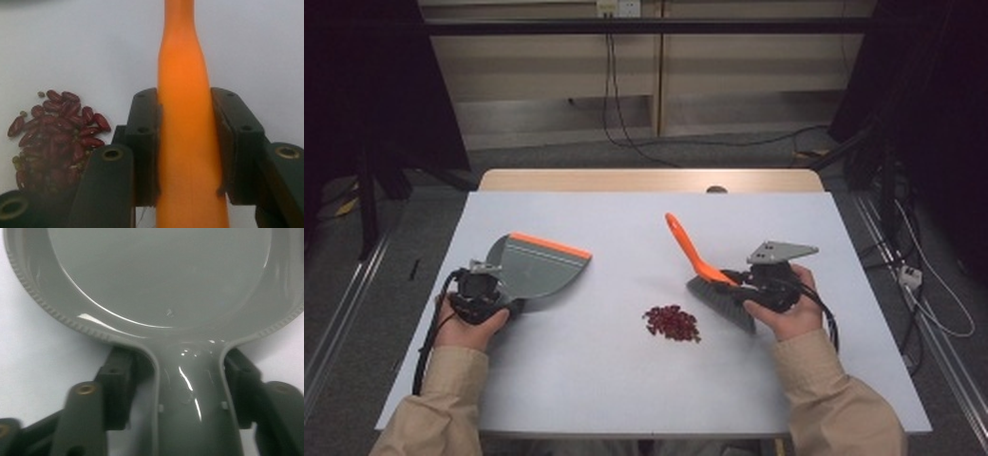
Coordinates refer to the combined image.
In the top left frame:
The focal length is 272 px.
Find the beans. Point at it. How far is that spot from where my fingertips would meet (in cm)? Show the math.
Where the fingertips would meet: at (181, 109), depth ≈ 11.2 cm
Beans: at (54, 137), depth ≈ 17.4 cm
Ahead = object depth - fingertip depth = 17.4 - 11.2 = 6.2 cm
Right of the fingertips ≈ -7.7 cm
Down from the fingertips ≈ 2.2 cm
Straight-line distance = √(ahead² + right² + down²) = √(6.2² + (-7.7)² + 2.2²) = 10.1 cm
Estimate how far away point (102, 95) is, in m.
0.20
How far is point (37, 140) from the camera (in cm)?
17.9
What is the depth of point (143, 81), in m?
0.21
